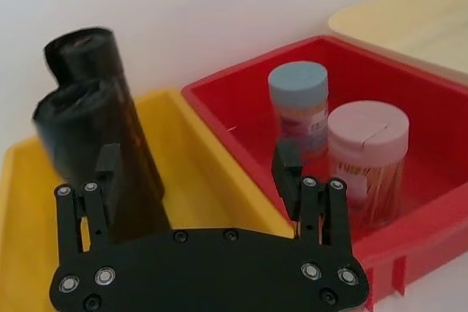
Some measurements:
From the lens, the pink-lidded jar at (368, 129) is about 8.9 in away.
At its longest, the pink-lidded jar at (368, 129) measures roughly 3.6 in.
